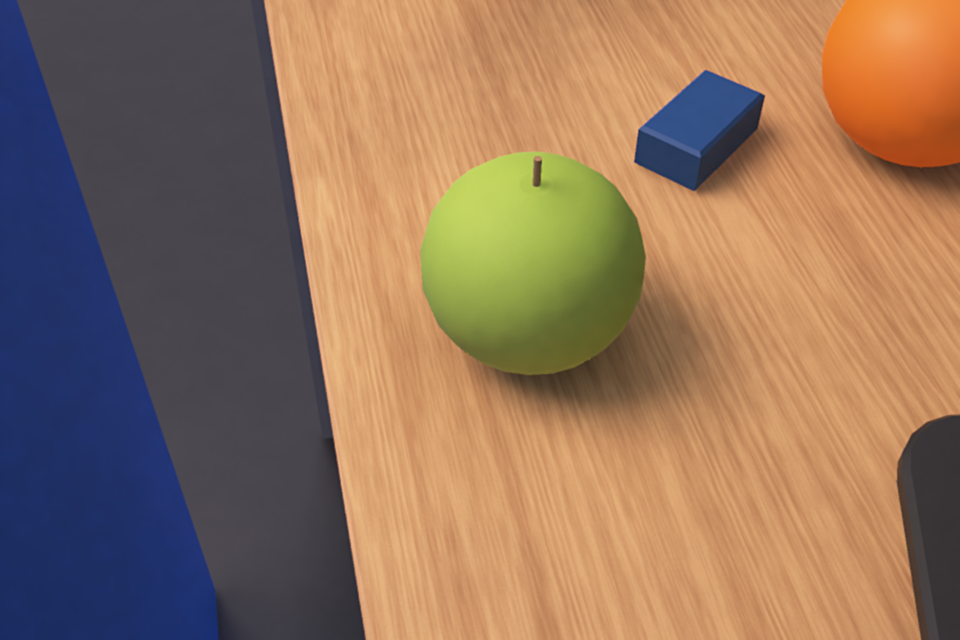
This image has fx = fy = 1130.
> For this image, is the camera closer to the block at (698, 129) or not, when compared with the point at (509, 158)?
Nope
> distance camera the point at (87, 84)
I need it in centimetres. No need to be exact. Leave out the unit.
190
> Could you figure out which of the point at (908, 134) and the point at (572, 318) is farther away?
point at (908, 134)
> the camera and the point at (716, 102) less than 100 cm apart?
Yep
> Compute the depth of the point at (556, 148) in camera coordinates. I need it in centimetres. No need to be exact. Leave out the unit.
47
